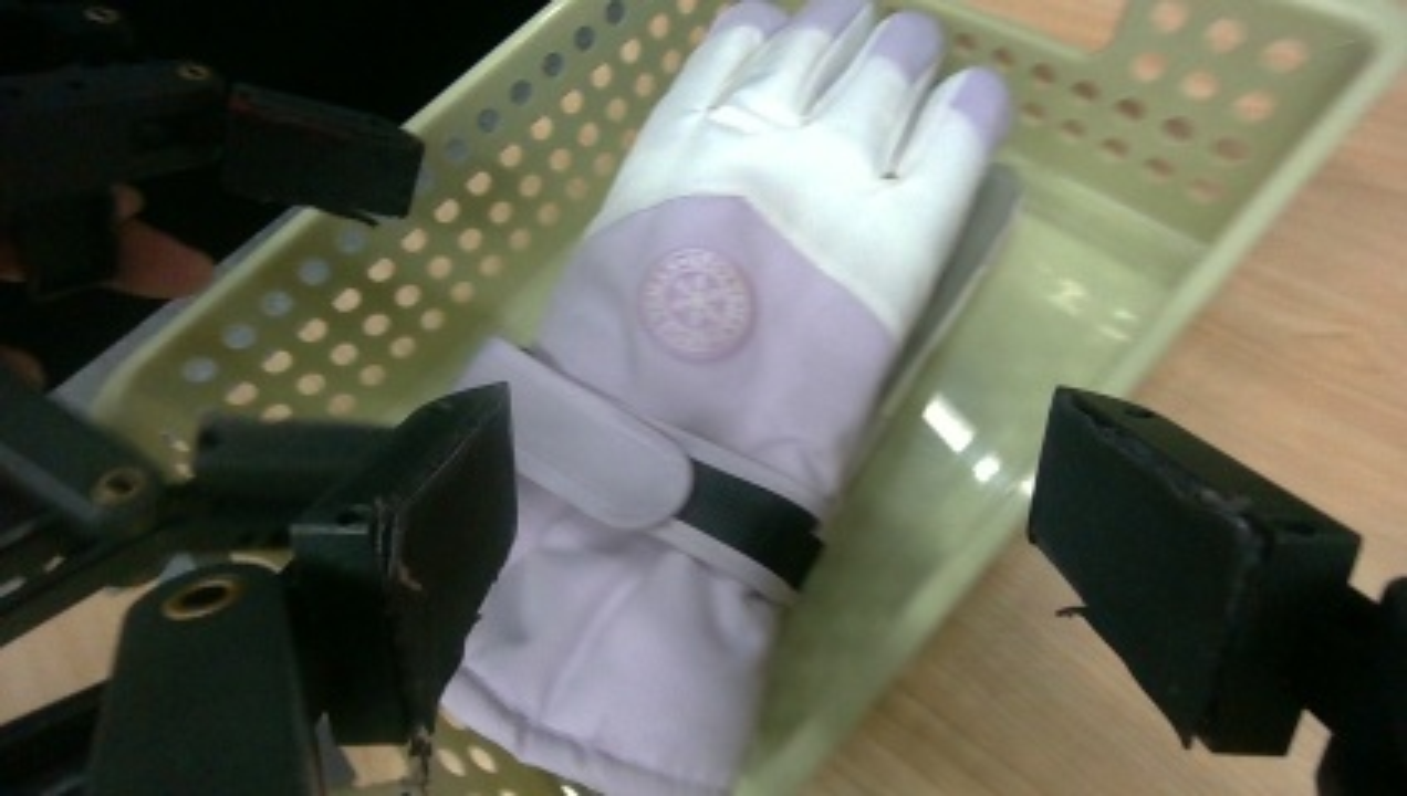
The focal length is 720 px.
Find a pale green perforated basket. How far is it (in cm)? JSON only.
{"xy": [1179, 124], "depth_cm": 21.0}
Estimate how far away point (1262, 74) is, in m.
0.19
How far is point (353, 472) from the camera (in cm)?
7.1
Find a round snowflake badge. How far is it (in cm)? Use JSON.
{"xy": [695, 290], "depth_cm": 18.2}
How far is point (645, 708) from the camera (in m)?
0.15
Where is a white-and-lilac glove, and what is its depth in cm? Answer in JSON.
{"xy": [748, 276], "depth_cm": 18.5}
